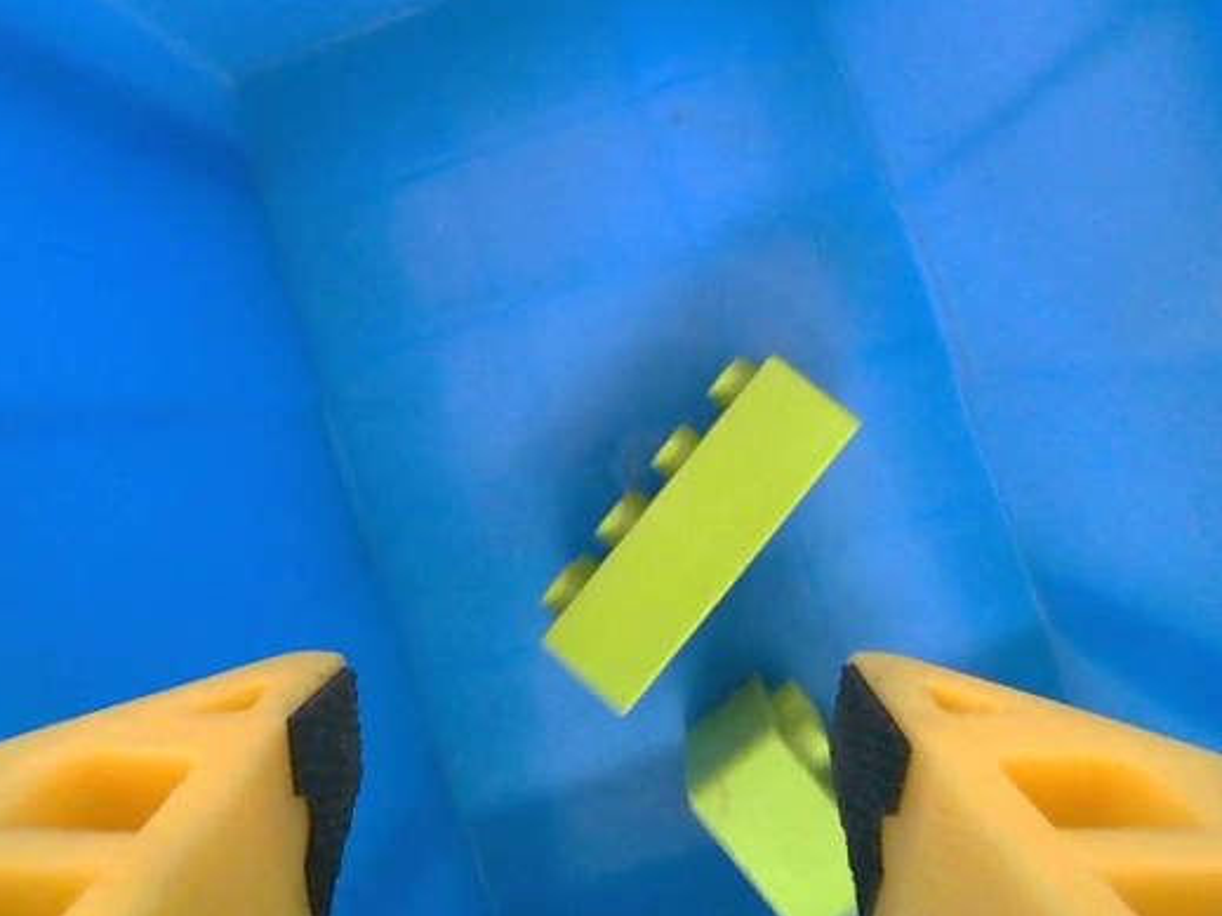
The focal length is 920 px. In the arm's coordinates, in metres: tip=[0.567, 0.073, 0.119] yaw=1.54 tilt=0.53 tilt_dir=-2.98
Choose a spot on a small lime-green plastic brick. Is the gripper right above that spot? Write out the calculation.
Small lime-green plastic brick: pixel (627, 608)
Spot straight below the gripper: (639, 578)
Offset right in the image ≈ -0.002 m
Offset up in the image ≈ -0.006 m
Image right, in the arm's axes = (cos(yaw), sin(yaw)) = (cos(1.54), sin(1.54)) = (0.031, 1.000)
Image up, in the arm's axes = (-sin(yaw), cos(yaw)) = (-1.000, 0.031)
Move = offset right * image right + offset up * image up = -0.002 * (0.031, 1.000) + (-0.006) * (-1.000, 0.031) = (0.006, -0.002) m
Goal = tip + move = (0.567, 0.073) + (0.006, -0.002) = (0.573, 0.071) m
Length of the move = sqrt(0.006^2 + (-0.002)^2) = 0.006 m
Lined up (within 0.02 m)? 0.006 < 0.02, so yes
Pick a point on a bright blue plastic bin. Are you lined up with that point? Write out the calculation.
Bright blue plastic bin: pixel (326, 168)
Spot straight below the gripper: (639, 578)
Offset right in the image ≈ -0.068 m
Offset up in the image ≈ 0.080 m
Image right, in the arm's axes = (cos(yaw), sin(yaw)) = (cos(1.54), sin(1.54)) = (0.031, 1.000)
Image up, in the arm's axes = (-sin(yaw), cos(yaw)) = (-1.000, 0.031)
Move = offset right * image right + offset up * image up = -0.068 * (0.031, 1.000) + 0.080 * (-1.000, 0.031) = (-0.082, -0.066) m
Goal = tip + move = (0.567, 0.073) + (-0.082, -0.066) = (0.485, 0.007) m
Length of the move = sqrt((-0.082)^2 + (-0.066)^2) = 0.105 m
Lined up (within 0.02 m)? 0.105 >= 0.02, so no
